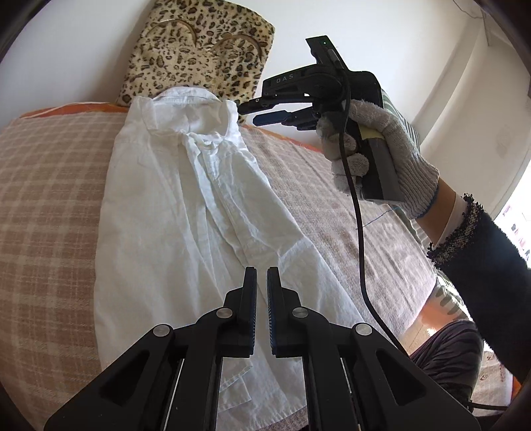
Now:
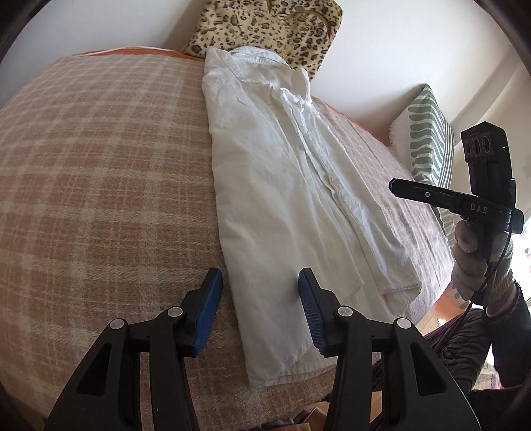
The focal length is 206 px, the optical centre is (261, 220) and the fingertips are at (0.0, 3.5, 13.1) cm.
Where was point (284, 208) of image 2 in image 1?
[156, 287]
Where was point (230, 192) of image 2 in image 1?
[99, 279]
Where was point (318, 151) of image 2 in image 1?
[226, 198]
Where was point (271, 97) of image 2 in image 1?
[180, 146]
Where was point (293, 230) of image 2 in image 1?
[163, 311]
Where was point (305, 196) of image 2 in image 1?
[185, 267]
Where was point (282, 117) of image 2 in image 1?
[187, 168]
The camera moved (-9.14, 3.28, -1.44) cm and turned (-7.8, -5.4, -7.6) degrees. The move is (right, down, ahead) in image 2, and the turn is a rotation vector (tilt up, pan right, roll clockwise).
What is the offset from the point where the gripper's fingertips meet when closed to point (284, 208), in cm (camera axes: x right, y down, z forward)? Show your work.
Match in image 1: (156, 287)
Lens distortion: too large to triangulate
Depth by eye ≈ 16.0 cm
Right of the camera = (x - centre x) × depth / focal length = (284 - 261) × 16.0 / 206 = 1.8 cm
Down from the camera = (y - centre y) × depth / focal length = (208 - 220) × 16.0 / 206 = -0.9 cm
From the fingertips = (right, down, depth) - fingertips = (1.8, -0.9, 16.0) - (0.0, 3.5, 13.1) = (1.8, -4.4, 2.9) cm
If I closed now, would that point be between the fingertips? no
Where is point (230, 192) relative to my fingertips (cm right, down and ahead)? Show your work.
Match in image 1: (99, 279)
Lens distortion: too large to triangulate
Depth by eye ≈ 15.0 cm
Right of the camera = (x - centre x) × depth / focal length = (230 - 261) × 15.0 / 206 = -2.3 cm
Down from the camera = (y - centre y) × depth / focal length = (192 - 220) × 15.0 / 206 = -2.0 cm
From the fingertips = (right, down, depth) - fingertips = (-2.3, -2.0, 15.0) - (0.0, 3.5, 13.1) = (-2.3, -5.5, 1.9) cm
If I closed now, would that point be between the fingertips? no
